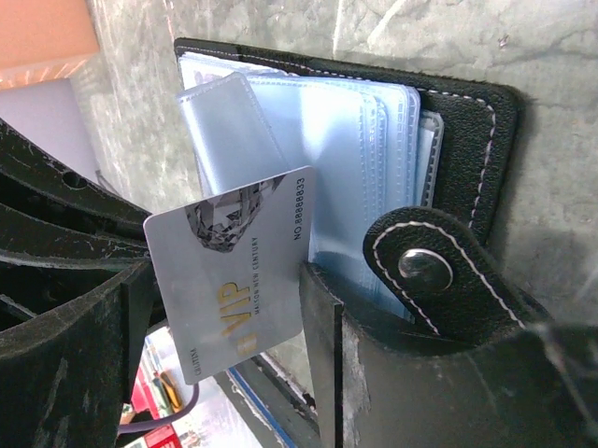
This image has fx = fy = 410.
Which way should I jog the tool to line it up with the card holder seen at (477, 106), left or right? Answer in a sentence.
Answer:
I'd say right.
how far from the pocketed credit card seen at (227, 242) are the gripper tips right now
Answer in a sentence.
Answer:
The pocketed credit card seen at (227, 242) is 3.1cm away.
